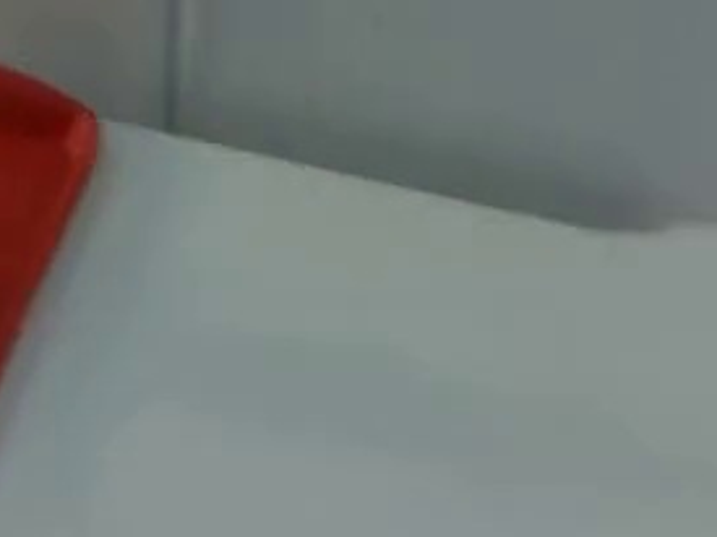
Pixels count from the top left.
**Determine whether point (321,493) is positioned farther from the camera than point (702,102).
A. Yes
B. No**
B.

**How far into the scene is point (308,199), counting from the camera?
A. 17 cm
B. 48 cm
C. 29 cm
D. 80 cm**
D.

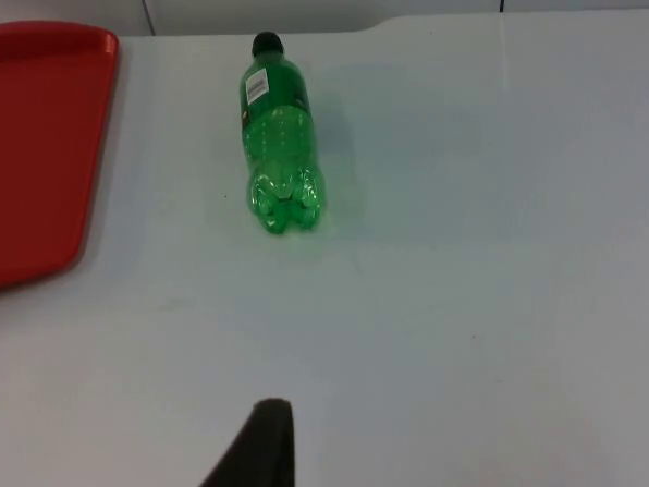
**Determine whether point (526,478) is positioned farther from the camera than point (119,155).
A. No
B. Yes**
A.

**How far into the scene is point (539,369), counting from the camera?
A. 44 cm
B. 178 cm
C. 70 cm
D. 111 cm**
A.

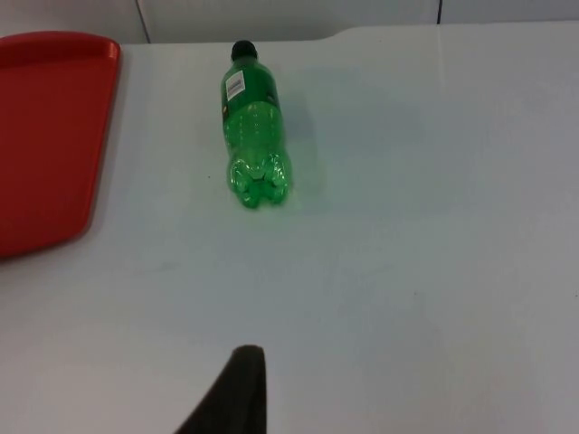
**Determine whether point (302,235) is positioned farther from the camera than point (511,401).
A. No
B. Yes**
B.

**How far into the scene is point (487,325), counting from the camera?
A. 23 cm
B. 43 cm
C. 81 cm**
B.

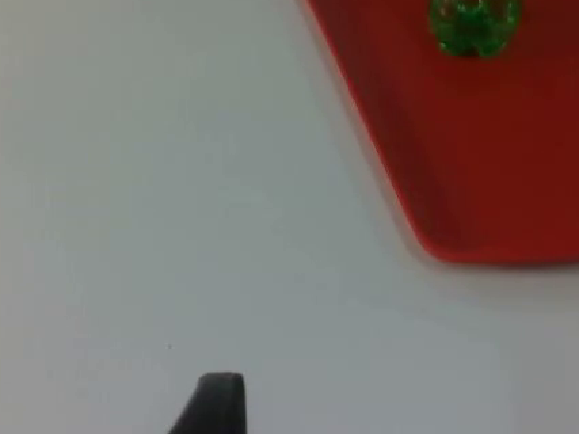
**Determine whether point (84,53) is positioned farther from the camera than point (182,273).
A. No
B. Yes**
B.

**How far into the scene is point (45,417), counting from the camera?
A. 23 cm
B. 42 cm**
B.

